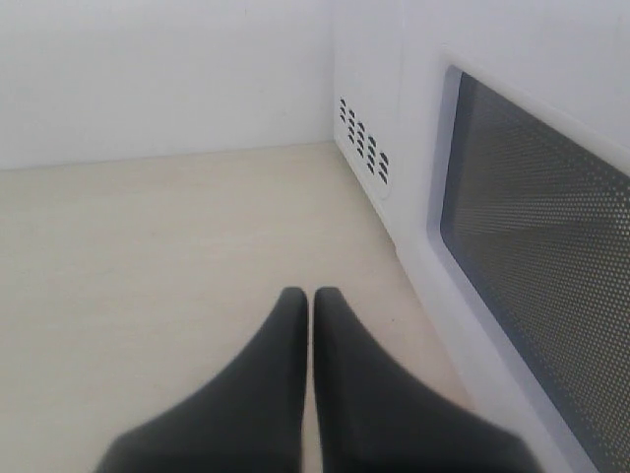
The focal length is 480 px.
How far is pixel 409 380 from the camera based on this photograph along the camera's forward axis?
2.98 inches

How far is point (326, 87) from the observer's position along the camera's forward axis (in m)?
0.64

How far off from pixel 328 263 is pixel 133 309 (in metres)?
0.17

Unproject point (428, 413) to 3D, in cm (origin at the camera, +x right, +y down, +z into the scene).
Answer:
(1.5, 2.6, 6.4)

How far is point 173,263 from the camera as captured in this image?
46.1 cm

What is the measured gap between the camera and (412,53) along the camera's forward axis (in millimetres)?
340

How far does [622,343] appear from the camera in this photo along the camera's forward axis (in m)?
0.18

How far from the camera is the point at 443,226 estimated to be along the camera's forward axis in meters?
0.34

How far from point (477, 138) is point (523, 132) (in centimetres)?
4.6

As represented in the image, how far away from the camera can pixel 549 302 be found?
0.745 ft

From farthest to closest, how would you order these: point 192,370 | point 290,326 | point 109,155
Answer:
point 109,155
point 192,370
point 290,326

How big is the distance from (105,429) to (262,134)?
430 mm

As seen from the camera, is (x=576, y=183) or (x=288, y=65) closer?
(x=576, y=183)

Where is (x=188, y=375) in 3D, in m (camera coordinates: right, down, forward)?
(-0.089, 0.115, 0.347)

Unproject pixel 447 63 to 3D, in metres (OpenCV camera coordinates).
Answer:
(0.078, -0.088, 0.285)

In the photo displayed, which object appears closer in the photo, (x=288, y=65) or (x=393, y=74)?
(x=393, y=74)

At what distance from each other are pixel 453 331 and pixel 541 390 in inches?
3.69

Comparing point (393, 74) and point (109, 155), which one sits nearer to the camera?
point (393, 74)

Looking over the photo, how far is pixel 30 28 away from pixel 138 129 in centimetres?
15.6

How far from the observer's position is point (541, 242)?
0.23 m

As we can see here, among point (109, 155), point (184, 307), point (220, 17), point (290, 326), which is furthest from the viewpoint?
point (109, 155)

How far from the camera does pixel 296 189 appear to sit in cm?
57.8

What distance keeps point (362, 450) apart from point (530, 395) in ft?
0.76
